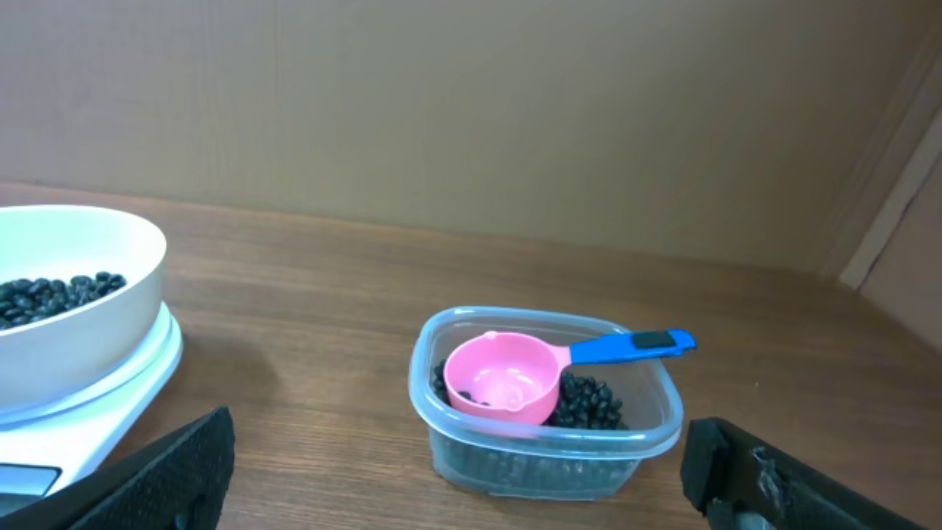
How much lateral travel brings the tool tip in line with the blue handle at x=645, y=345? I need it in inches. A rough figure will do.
4 in right
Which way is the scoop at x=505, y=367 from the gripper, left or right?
Right
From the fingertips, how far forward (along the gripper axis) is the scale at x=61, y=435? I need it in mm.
Around 127 mm
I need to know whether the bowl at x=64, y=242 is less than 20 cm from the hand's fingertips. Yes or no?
No
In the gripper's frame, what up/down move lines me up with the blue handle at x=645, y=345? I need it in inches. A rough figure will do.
4 in down
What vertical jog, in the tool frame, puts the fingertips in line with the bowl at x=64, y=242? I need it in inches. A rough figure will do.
2 in down
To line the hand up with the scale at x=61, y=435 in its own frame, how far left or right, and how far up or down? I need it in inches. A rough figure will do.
9 in left, 5 in down
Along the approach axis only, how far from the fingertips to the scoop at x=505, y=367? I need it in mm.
Around 193 mm
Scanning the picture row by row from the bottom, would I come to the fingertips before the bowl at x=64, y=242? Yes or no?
Yes
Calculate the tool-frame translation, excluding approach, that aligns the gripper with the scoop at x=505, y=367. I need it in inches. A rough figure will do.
1 in right, 5 in down
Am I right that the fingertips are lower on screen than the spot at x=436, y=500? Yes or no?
No
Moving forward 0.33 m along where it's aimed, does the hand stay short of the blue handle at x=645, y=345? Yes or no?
No
